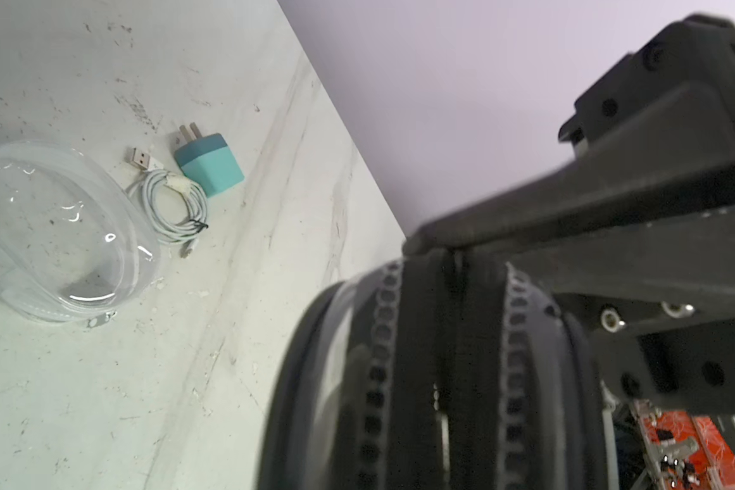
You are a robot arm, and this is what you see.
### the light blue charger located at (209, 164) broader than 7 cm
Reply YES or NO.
NO.

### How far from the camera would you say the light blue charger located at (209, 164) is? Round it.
About 37 cm.

